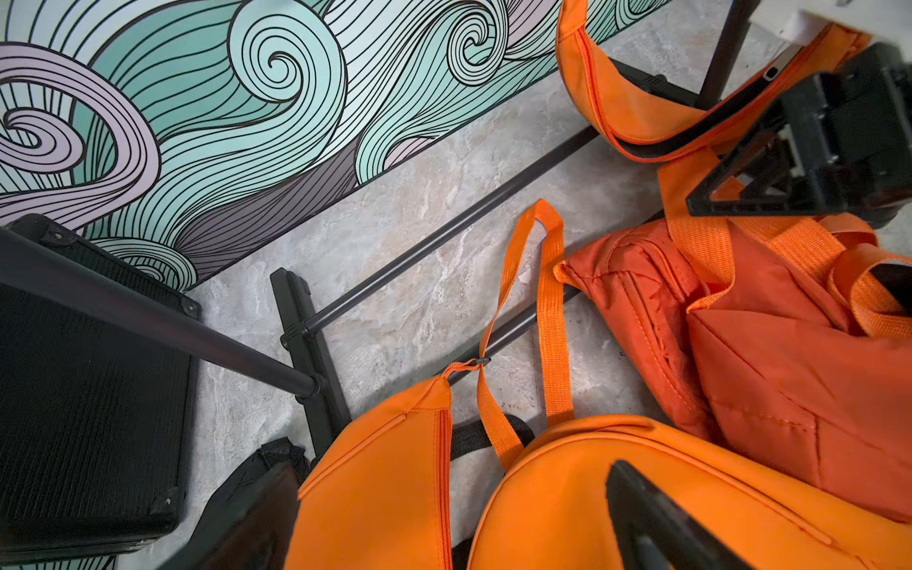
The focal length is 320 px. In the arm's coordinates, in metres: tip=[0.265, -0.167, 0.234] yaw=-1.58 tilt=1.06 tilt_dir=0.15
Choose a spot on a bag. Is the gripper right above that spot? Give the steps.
Bag: pixel (375, 491)
Going straight down, the gripper lands at: (515, 493)
Offset right in the picture ≈ -0.112 m
Offset up in the picture ≈ 0.002 m
Picture right, in the arm's axes = (cos(yaw), sin(yaw)) = (cos(-1.58), sin(-1.58)) = (-0.009, -1.000)
Picture up, in the arm's axes = (-sin(yaw), cos(yaw)) = (1.000, -0.009)
Move = offset right × picture right + offset up × picture up = -0.112 × (-0.009, -1.000) + 0.002 × (1.000, -0.009) = (0.003, 0.112) m
New position = tip + move = (0.265, -0.167) + (0.003, 0.112) = (0.268, -0.055) m
Distance to move = √(0.003² + 0.112²) = 0.112 m
Lined up (within 0.02 m)? 0.112 ≥ 0.02, so no
